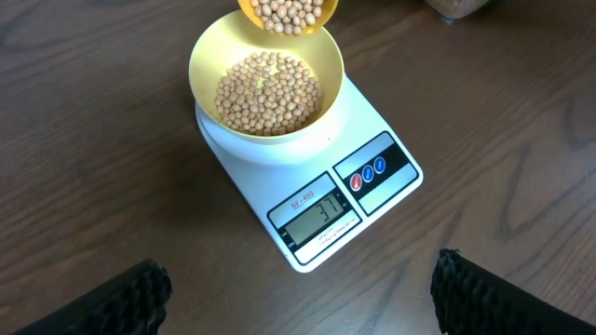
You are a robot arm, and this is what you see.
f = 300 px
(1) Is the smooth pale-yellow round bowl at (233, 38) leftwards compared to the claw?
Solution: Yes.
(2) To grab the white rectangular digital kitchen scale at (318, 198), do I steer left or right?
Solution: Right.
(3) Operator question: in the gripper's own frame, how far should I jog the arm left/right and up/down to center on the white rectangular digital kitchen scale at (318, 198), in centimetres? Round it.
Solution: 2 cm right / 7 cm down.
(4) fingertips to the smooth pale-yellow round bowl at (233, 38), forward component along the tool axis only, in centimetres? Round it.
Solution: 21 cm.
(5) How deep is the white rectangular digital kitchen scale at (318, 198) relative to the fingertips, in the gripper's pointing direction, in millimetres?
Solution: 158 mm.
